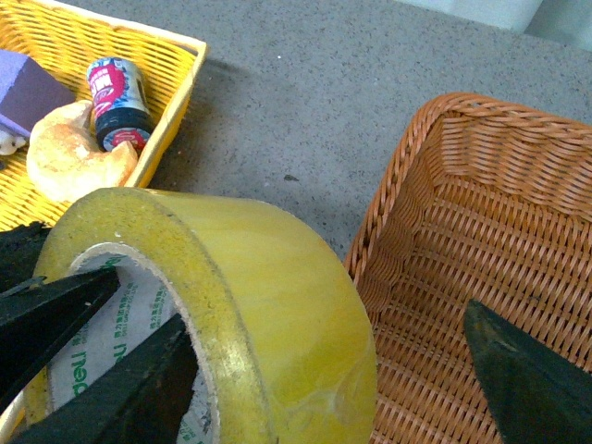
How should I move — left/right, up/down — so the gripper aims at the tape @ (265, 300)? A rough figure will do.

left: 15 mm, then up: 15 mm

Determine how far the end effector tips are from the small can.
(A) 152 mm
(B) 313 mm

B

